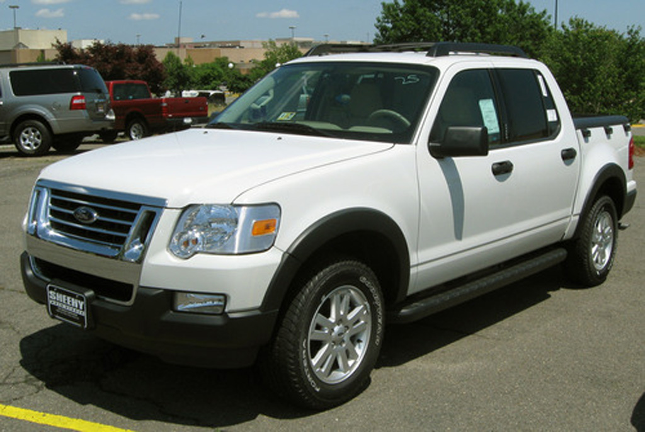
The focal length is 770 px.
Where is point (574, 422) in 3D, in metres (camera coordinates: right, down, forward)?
(1.27, 1.04, 3.89)

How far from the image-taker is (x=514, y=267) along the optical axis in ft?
17.3

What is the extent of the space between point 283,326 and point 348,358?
56 cm

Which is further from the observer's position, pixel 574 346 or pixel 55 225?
pixel 574 346

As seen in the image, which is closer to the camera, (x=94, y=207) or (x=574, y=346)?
(x=94, y=207)

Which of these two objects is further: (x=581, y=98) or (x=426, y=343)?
(x=581, y=98)

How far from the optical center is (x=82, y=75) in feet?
54.6

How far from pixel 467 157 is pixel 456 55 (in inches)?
34.8

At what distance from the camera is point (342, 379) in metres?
4.03

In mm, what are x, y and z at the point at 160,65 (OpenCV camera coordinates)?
(-10439, -9709, 49719)

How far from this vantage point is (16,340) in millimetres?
4926

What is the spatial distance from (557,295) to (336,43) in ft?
8.84

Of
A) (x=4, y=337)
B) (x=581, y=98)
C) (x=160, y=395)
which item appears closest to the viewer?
(x=160, y=395)

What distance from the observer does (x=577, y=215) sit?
5.93m

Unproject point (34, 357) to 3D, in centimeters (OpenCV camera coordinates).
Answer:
(-173, 85, 465)

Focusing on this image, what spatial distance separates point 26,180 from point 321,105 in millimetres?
8530

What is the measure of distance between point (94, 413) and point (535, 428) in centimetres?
221

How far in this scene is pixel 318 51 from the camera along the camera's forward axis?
19.8 ft

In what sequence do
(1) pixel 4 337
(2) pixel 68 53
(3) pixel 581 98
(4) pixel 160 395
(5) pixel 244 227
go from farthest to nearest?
(2) pixel 68 53 > (3) pixel 581 98 > (1) pixel 4 337 > (4) pixel 160 395 > (5) pixel 244 227

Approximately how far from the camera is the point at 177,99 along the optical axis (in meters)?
21.6

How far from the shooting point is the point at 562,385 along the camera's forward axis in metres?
4.35

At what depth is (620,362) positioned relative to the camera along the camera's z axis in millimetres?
4734

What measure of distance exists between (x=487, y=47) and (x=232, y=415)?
315 centimetres
